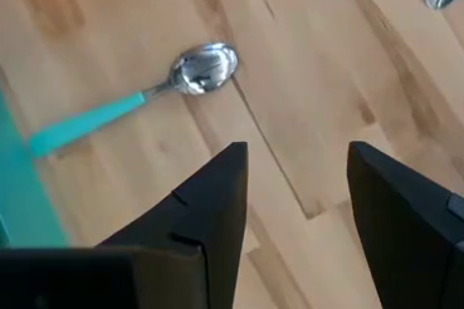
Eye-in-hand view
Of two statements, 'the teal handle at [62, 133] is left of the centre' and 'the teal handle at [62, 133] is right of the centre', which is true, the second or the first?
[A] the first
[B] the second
A
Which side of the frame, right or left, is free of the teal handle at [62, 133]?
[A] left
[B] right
B
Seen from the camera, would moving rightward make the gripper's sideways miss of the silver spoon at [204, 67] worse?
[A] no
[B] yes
B
